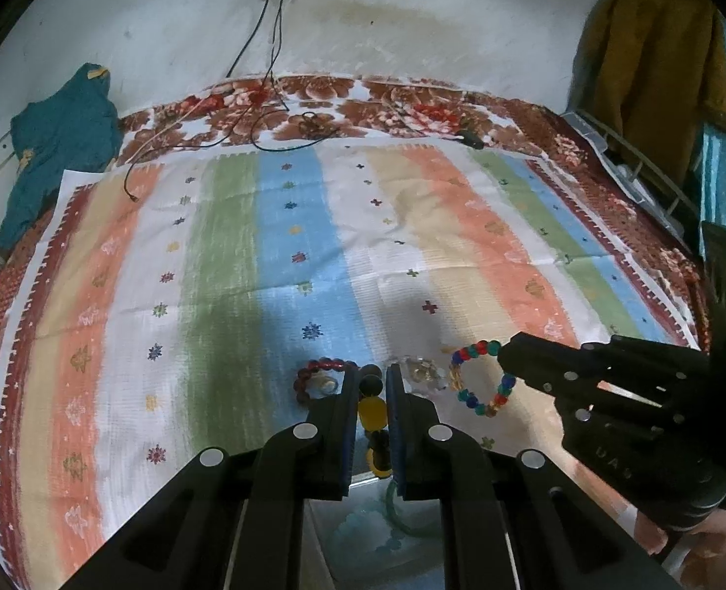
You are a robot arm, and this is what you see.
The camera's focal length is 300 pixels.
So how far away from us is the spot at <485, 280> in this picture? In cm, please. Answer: 40.6 cm
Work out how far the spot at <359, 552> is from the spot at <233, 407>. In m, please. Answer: 0.180 m
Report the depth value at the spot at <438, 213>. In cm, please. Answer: 48.8 cm
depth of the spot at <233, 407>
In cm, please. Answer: 26.1 cm
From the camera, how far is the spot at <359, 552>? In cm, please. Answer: 18.9 cm
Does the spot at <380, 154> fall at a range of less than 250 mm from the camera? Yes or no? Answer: No
